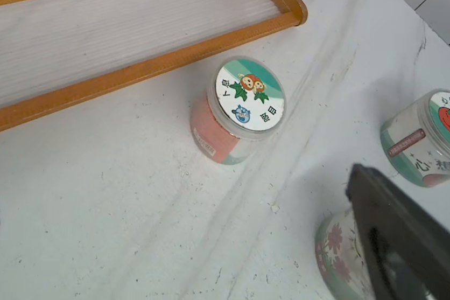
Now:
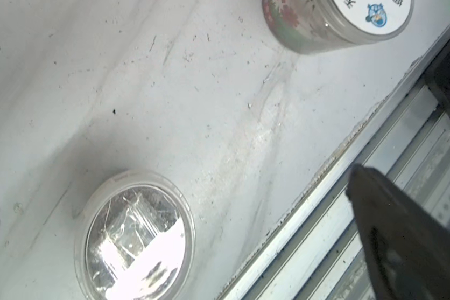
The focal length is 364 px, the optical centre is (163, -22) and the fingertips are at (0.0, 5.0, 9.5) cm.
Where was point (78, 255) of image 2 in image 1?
out of view
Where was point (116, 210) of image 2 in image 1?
out of view
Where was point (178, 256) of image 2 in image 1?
out of view
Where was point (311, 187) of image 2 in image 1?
out of view
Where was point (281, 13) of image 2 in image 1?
[334, 264]
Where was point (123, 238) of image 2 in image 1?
out of view
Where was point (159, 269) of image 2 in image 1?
out of view
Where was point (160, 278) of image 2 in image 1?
out of view
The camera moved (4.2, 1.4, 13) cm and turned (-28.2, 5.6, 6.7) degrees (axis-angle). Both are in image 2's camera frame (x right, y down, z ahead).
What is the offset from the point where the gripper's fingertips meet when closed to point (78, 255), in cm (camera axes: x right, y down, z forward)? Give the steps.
Match in image 1: out of view, so can't triangulate
Depth ≈ 19.8 cm
Right of the camera ≈ -4.7 cm
Down from the camera ≈ 14.1 cm
From the fingertips = (right, down, depth) - fingertips = (-4.7, 14.1, 19.8) - (0.0, 5.0, 9.5) = (-4.7, 9.1, 10.3) cm
Would the fingertips close on that exact spot? no
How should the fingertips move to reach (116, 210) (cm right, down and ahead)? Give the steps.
Match in image 1: out of view, so can't triangulate
Depth ≈ 21.8 cm
Right of the camera ≈ -2.8 cm
Down from the camera ≈ 13.0 cm
From the fingertips = (right, down, depth) - fingertips = (-2.8, 13.0, 21.8) - (0.0, 5.0, 9.5) = (-2.8, 8.0, 12.3) cm
Would the fingertips close on that exact spot? no
